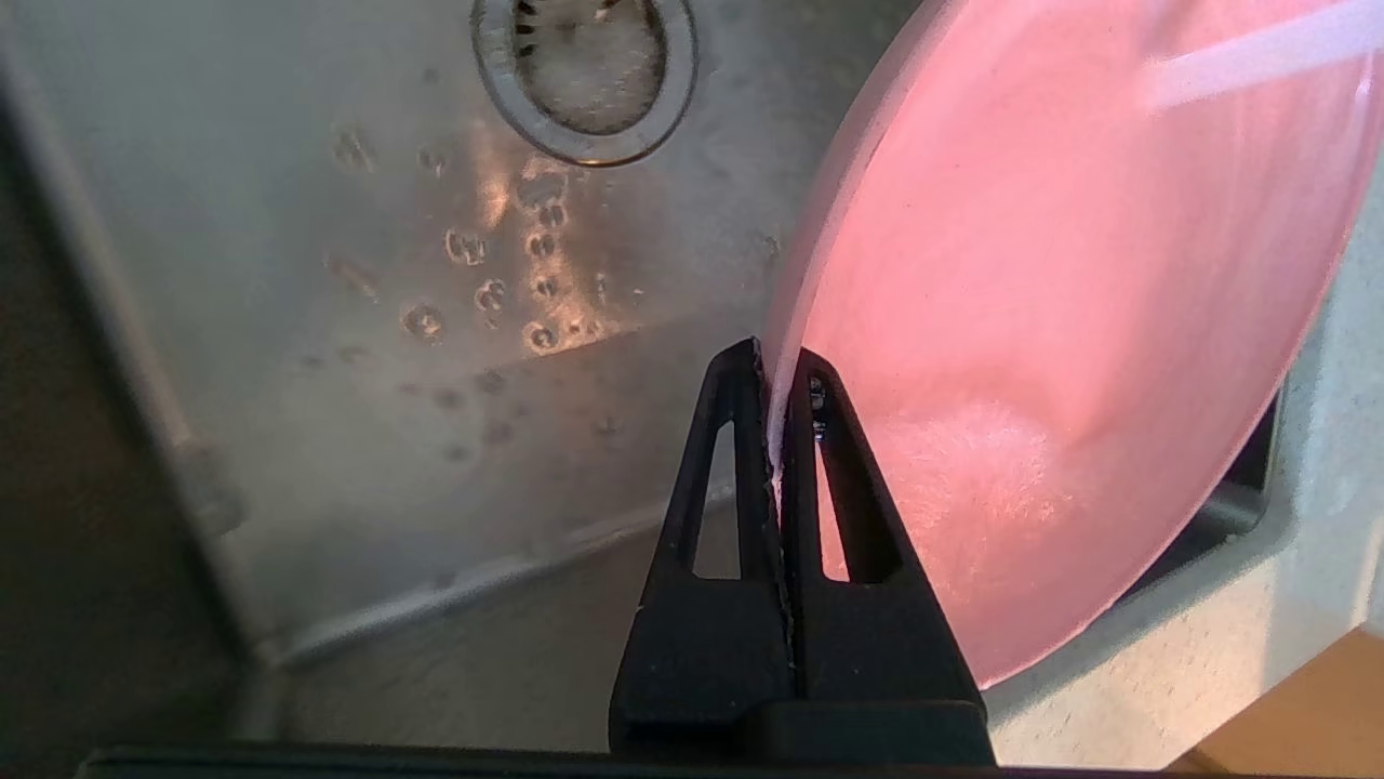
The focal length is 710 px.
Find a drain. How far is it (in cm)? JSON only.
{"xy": [588, 61], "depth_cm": 37.1}
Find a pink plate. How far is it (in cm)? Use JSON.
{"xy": [1068, 247], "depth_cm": 18.5}
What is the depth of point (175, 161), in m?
0.294
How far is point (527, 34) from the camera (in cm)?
35.4
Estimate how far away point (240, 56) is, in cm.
29.8
